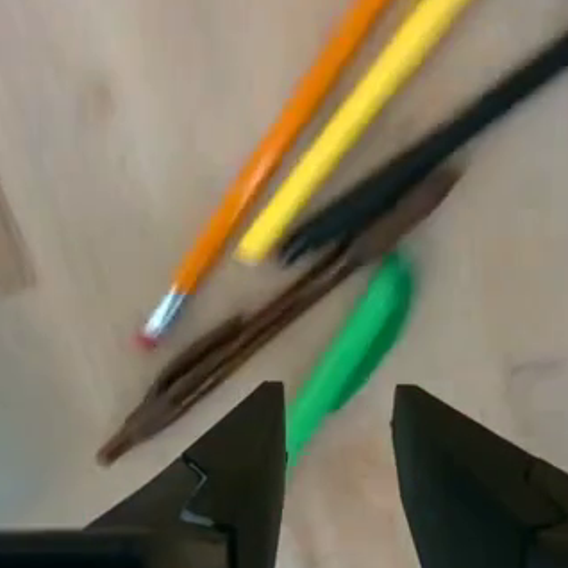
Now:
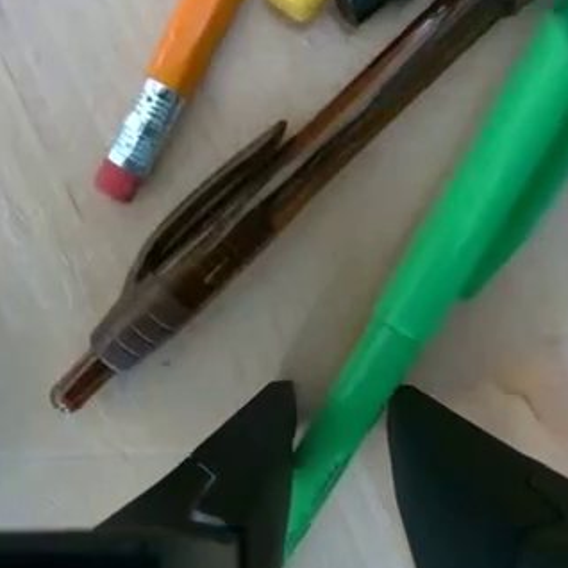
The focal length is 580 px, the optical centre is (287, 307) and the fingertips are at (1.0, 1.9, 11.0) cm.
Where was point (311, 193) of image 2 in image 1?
[251, 352]
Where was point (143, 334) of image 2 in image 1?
[155, 424]
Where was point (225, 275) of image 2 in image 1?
[202, 393]
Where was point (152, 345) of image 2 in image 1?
[159, 429]
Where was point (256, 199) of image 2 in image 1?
[222, 355]
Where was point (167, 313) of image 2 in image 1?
[170, 413]
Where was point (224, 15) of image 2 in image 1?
[214, 258]
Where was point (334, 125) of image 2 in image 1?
[269, 316]
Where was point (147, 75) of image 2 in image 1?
[171, 287]
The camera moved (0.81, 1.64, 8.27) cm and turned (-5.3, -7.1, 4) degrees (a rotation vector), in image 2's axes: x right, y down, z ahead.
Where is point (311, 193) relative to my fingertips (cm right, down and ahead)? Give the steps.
Same point in image 1: (251, 352)
Lens distortion: small
Without the rotation = (251, 352) rotated by (5.3, 7.1, -4) degrees = (324, 298)
Parallax in y = 298 - 193 = 105 px
Pixels from centre = 298 - 307 = -9 px
Depth = (focal length * move down - pixels from centre * move ahead) / parallax = (580 * 1.64 - (-9) * 8.27) / 105 = (951.2 - (-74.43)) / 105 = 1025.63 / 105 = 9.8 cm
Right of the camera = (x - centre x) * depth / focal length = (311 - 287) * 9.8 / 580 = 0.4 cm
Down from the camera = (y - centre y) * depth / focal length = (193 - 307) * 9.8 / 580 = -1.9 cm
Offset = (right, down, depth) - fingertips = (0.4, -1.9, 9.8) - (1.0, 1.9, 11.0) = (-0.6, -3.8, -1.2) cm
Would the fingertips close on that exact spot? no
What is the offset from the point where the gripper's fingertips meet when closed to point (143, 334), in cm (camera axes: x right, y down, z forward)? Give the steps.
Same point in image 1: (155, 424)
Lens distortion: small
Without the rotation = (155, 424) rotated by (5.3, 7.1, -4) degrees = (237, 373)
Parallax in x = 237 - 143 = 94 px
Pixels from centre = 237 - 287 = -50 px
Depth = (focal length * move right - pixels from centre * move ahead) / parallax = (580 * 0.81 - (-50) * 8.27) / 94 = (469.8 - (-413.5)) / 94 = 883.3 / 94 = 9.4 cm
Right of the camera = (x - centre x) * depth / focal length = (143 - 287) * 9.4 / 580 = -2.3 cm
Down from the camera = (y - centre y) * depth / focal length = (334 - 307) * 9.4 / 580 = 0.4 cm
Offset = (right, down, depth) - fingertips = (-2.3, 0.4, 9.4) - (1.0, 1.9, 11.0) = (-3.3, -1.5, -1.6) cm
Would the fingertips close on that exact spot? no
